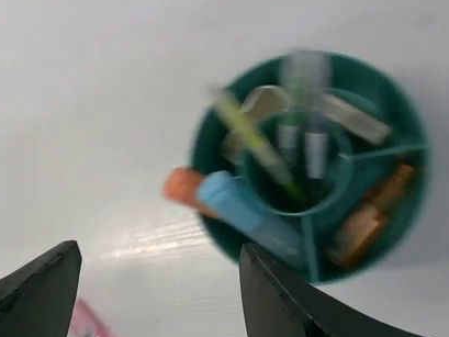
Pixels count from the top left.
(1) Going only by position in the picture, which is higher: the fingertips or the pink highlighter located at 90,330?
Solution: the fingertips
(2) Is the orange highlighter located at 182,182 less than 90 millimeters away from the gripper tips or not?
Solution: no
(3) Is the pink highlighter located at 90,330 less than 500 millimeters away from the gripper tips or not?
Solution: yes
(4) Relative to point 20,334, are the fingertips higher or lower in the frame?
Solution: higher
